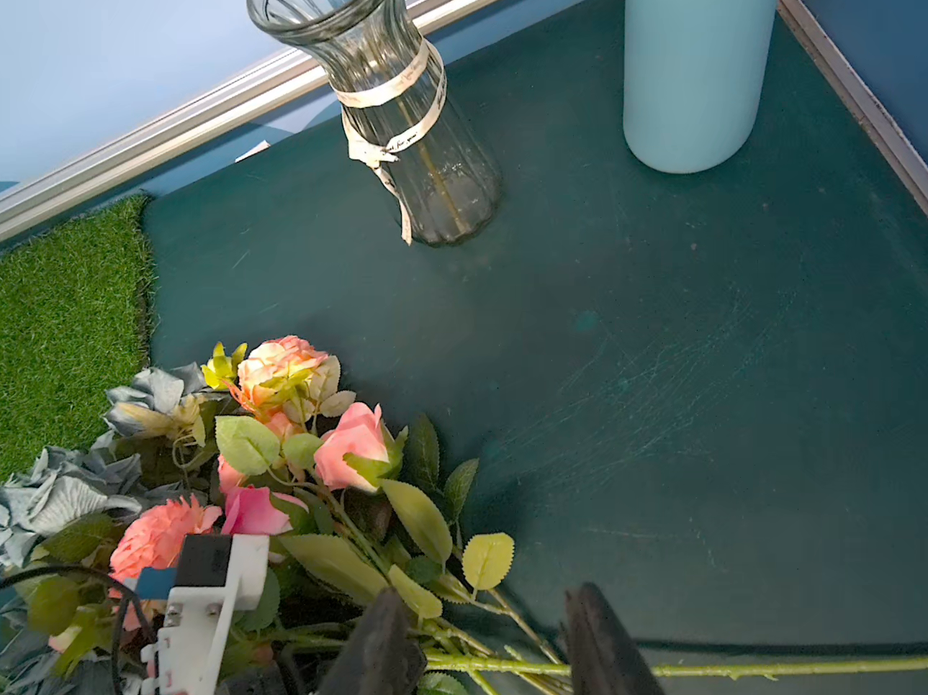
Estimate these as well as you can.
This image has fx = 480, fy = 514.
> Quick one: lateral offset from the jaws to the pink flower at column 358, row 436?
9.3 centimeters to the left.
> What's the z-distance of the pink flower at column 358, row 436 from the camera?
About 35.6 centimeters.
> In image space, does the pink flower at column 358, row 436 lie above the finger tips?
Yes.
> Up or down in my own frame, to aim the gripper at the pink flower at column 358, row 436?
Down.
